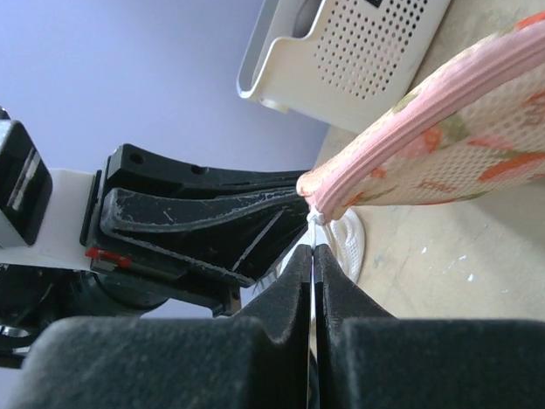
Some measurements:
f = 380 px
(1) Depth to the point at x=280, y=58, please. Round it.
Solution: 44cm
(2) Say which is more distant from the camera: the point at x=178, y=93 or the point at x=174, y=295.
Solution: The point at x=178, y=93
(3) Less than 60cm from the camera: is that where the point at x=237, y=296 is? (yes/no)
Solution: Yes
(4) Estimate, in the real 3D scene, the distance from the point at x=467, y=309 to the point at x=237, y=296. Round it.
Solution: 21cm
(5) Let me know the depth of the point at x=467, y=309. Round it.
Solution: 31cm
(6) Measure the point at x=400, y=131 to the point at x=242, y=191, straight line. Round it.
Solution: 11cm
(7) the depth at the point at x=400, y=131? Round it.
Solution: 12cm
